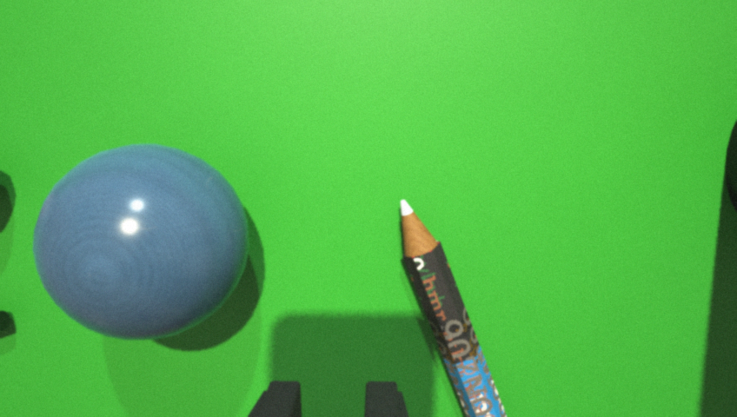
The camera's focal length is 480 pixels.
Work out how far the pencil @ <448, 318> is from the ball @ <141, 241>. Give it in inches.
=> 3.0 inches.
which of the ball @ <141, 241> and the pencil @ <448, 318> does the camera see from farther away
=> The pencil.
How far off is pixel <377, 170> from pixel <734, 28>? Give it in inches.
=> 3.7 inches.
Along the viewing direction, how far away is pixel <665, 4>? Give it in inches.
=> 4.6 inches.
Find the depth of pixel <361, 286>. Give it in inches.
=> 5.3 inches.
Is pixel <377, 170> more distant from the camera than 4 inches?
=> Yep.
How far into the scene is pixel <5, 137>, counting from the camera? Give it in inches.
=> 4.9 inches.
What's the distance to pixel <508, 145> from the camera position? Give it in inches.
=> 4.9 inches.
